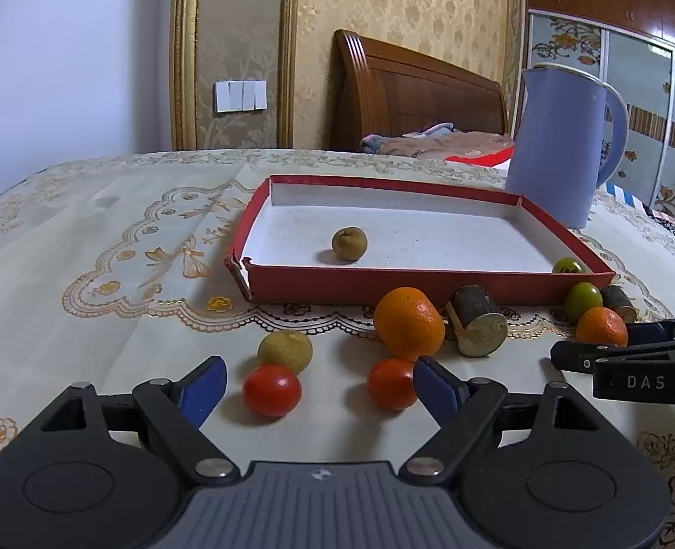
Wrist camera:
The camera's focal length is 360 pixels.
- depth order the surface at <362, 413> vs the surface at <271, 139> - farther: The surface at <271, 139>
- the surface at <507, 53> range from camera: 229 centimetres
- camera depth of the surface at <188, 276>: 26 centimetres
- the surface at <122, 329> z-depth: 20 centimetres
